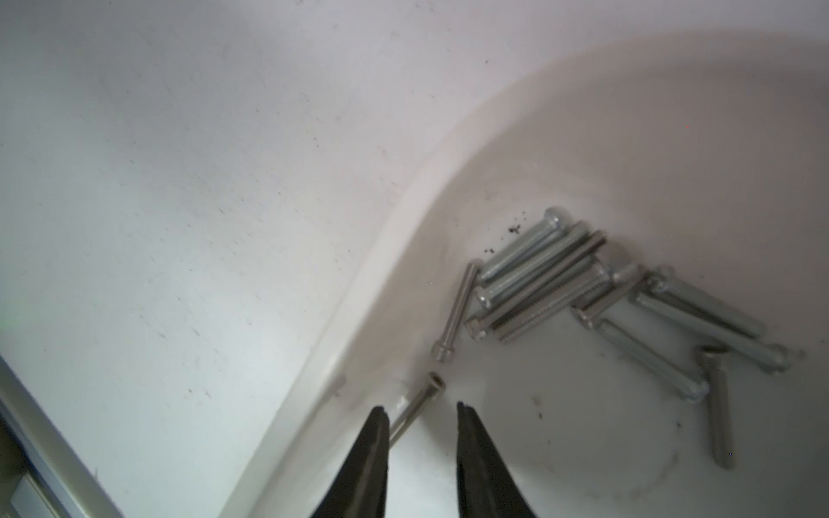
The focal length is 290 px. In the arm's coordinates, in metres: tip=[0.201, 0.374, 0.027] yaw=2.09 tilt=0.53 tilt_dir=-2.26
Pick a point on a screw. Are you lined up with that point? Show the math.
Screw: pixel (692, 387)
Going straight down, the gripper lands at: (425, 400)
Offset right in the image ≈ 0.087 m
Offset up in the image ≈ 0.013 m
Image right, in the arm's axes = (cos(yaw), sin(yaw)) = (cos(2.09), sin(2.09)) = (-0.496, 0.868)
Image up, in the arm's axes = (-sin(yaw), cos(yaw)) = (-0.868, -0.496)
Move = offset right × image right + offset up × image up = 0.087 × (-0.496, 0.868) + 0.013 × (-0.868, -0.496) = (-0.054, 0.069) m
Target = tip + move = (0.201, 0.374) + (-0.054, 0.069) = (0.147, 0.443) m
Distance to move = √((-0.054)² + 0.069²) = 0.088 m
Lined up (within 0.02 m)? 0.088 ≥ 0.02, so no
